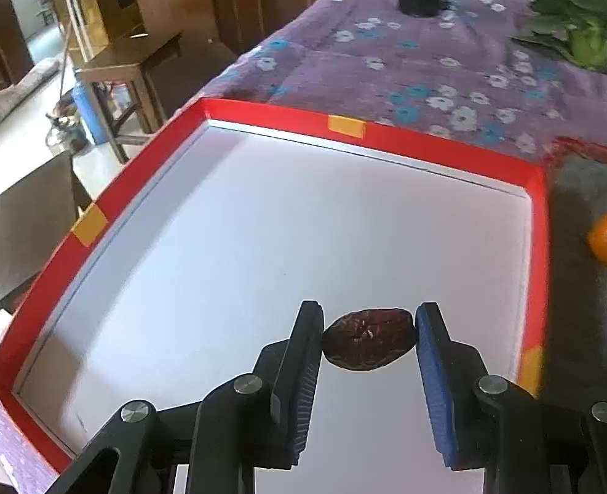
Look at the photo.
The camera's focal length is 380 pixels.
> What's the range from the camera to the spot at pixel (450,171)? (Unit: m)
0.235 m
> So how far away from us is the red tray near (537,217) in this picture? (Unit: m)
0.188 m
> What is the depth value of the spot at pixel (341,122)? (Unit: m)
0.247 m
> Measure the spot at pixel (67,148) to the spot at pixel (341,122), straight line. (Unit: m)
1.816 m
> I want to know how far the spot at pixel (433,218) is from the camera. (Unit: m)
0.217 m
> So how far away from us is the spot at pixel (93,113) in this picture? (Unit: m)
1.446 m
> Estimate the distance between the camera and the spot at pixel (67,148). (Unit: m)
1.556 m
